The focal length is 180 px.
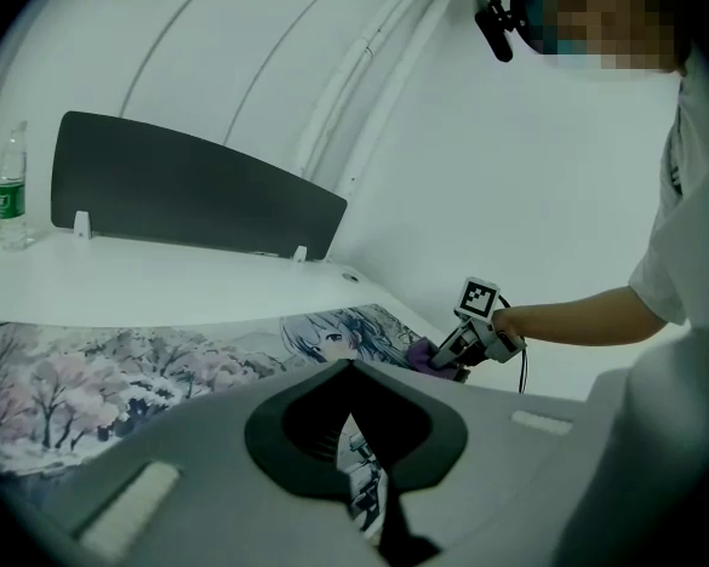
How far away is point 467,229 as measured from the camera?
22.29 inches

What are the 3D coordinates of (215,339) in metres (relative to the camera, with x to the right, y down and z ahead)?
(-0.186, 0.078, 0.204)

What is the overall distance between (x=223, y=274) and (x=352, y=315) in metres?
0.31

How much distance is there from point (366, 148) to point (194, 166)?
0.56 metres

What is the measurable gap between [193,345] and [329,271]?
1.641 feet

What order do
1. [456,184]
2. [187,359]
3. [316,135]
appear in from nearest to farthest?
[187,359] < [316,135] < [456,184]

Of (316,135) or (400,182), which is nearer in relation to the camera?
(316,135)

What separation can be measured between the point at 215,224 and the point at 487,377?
0.89 m

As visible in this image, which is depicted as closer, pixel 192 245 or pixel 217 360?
pixel 217 360

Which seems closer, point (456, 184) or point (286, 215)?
point (286, 215)

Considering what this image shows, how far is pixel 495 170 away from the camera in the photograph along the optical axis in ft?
1.60

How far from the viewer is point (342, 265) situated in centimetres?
79.7

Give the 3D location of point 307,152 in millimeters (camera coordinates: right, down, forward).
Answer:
(-136, -381, 446)

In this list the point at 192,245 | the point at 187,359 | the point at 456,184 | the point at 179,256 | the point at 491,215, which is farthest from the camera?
the point at 456,184

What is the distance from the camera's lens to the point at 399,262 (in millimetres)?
712

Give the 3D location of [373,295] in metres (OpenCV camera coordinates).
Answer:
(0.068, 0.041, 0.637)

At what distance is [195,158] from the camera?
256 millimetres

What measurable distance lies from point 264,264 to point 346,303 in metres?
0.25

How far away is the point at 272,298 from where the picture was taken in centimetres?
35.3

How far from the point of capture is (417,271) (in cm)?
67.4

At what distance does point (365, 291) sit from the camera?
635 millimetres

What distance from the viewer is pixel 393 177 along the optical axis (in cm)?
68.7

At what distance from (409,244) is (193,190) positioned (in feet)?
2.27
